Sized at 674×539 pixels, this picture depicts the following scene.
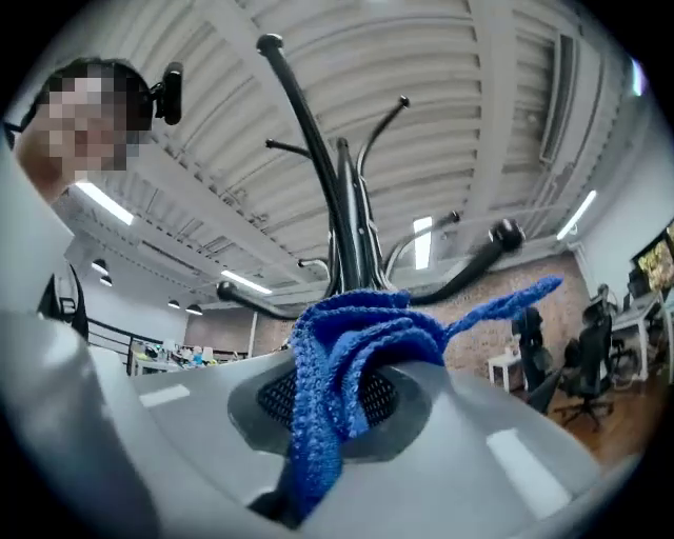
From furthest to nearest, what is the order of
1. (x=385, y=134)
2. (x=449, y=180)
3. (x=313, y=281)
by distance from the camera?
(x=313, y=281) → (x=449, y=180) → (x=385, y=134)

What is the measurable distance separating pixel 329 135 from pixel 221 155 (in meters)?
1.213

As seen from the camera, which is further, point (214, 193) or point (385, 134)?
point (214, 193)

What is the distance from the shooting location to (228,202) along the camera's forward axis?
194.5 cm

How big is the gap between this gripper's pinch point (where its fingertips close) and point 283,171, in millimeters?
1988

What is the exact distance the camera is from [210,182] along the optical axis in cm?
161.4

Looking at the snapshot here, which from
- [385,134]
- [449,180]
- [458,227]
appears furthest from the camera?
[458,227]

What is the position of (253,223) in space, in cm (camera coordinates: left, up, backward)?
(133.4, 69.6, -237.7)

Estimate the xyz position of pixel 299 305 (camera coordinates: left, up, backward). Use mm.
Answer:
(903, -1009, -3920)

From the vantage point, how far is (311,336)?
0.255 ft

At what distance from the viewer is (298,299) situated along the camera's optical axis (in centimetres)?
397.6

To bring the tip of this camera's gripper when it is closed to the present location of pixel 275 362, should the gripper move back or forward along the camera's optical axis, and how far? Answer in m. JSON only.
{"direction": "back", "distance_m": 0.029}

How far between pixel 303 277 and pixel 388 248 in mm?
1938

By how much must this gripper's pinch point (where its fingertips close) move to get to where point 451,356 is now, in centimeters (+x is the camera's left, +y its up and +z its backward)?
(-201.7, -150.8, -205.6)

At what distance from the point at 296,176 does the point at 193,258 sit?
10.895 ft

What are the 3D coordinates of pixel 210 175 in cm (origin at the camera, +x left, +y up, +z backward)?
(157.0, 114.6, -152.2)

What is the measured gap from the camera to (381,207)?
2112 millimetres

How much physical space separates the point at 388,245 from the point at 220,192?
2.861 meters

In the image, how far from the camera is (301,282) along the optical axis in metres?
3.581

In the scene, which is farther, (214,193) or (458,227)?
(458,227)

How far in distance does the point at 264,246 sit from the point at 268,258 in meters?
0.211

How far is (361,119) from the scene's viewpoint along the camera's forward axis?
113.1 cm

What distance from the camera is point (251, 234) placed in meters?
2.359

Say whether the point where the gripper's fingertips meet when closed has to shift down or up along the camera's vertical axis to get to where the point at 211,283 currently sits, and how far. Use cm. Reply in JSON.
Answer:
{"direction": "down", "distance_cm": 46.3}

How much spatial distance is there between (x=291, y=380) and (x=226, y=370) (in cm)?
4.1

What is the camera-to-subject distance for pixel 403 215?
2.211 metres

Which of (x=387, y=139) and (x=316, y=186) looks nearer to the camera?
(x=387, y=139)
